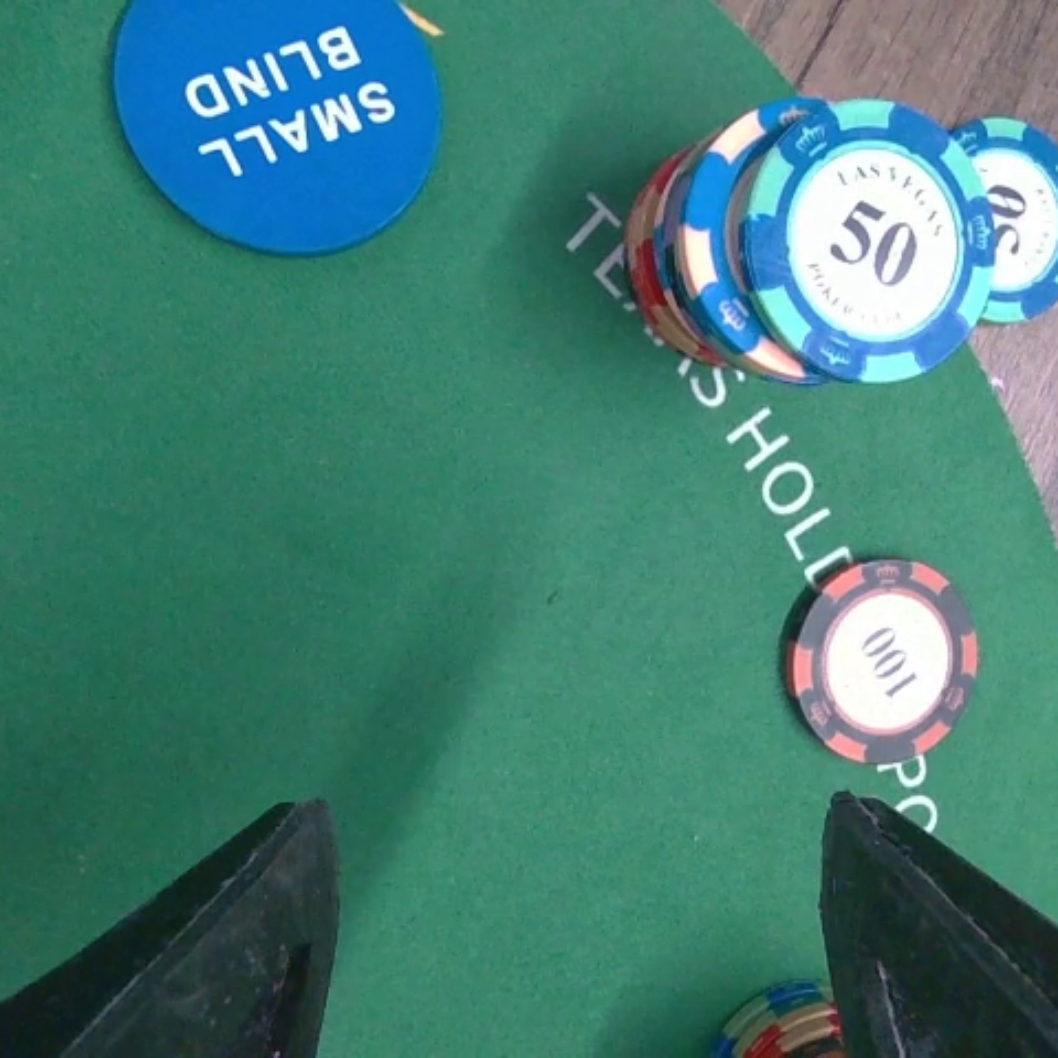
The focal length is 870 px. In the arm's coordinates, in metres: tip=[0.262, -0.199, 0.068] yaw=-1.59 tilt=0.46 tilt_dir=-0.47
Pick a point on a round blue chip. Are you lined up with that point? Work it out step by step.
Round blue chip: pixel (281, 120)
Spot straight below the gripper: (510, 729)
Gap right in the picture ~ -0.037 m
Gap up in the picture ~ 0.100 m
Picture right, in the arm's axes = (cos(yaw), sin(yaw)) = (cos(-1.59), sin(-1.59)) = (-0.019, -1.000)
Picture up, in the arm's axes = (-sin(yaw), cos(yaw)) = (1.000, -0.019)
Move = gap right * picture right + gap up * picture up = -0.037 * (-0.019, -1.000) + 0.100 * (1.000, -0.019) = (0.101, 0.035) m
Target = tip + move = (0.262, -0.199) + (0.101, 0.035) = (0.363, -0.164) m
Distance to move = sqrt(0.101**2 + 0.035**2) = 0.107 m
Lined up (within 0.02 m)? 0.107 >= 0.02, so no
